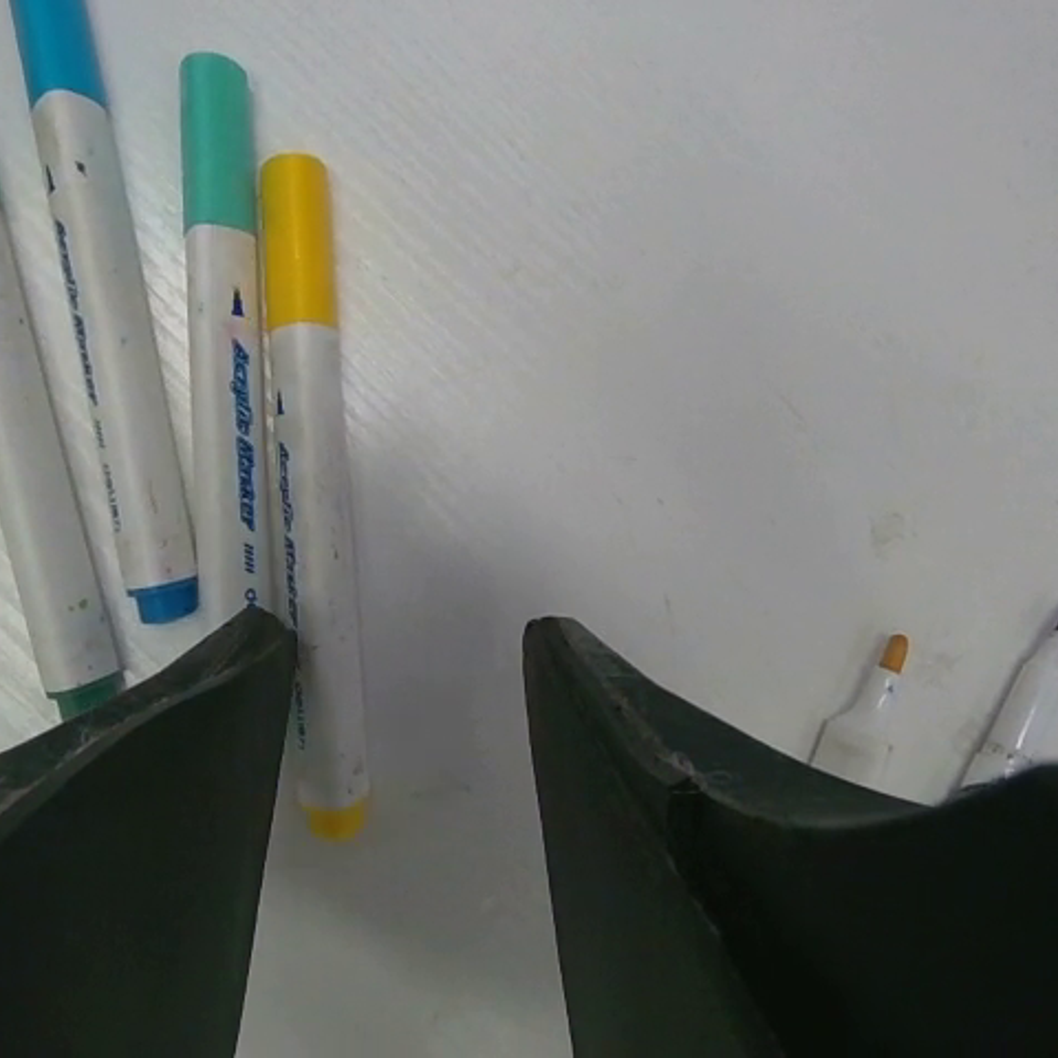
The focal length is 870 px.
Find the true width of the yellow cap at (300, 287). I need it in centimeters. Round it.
1 centimeter

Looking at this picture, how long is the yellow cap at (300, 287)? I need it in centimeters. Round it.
3 centimeters

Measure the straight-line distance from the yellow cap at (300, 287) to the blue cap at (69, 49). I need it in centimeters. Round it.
6 centimeters

